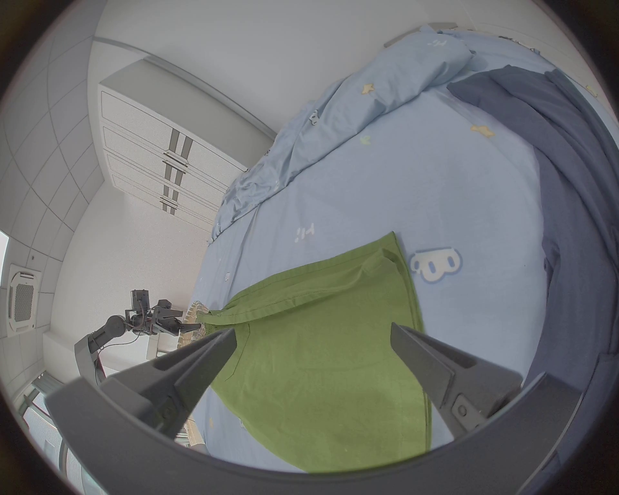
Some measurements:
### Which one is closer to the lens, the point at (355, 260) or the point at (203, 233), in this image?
the point at (355, 260)

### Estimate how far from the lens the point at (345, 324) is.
175 millimeters

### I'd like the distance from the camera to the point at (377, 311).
157 millimeters

